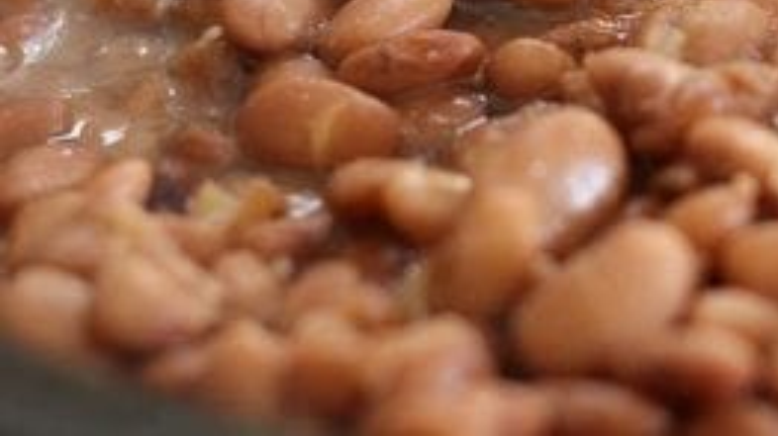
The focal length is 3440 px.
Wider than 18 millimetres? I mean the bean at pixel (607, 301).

No

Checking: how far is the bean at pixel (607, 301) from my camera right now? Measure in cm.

Roughly 23.9 centimetres from the viewpoint.

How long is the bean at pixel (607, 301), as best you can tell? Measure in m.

0.014 metres.

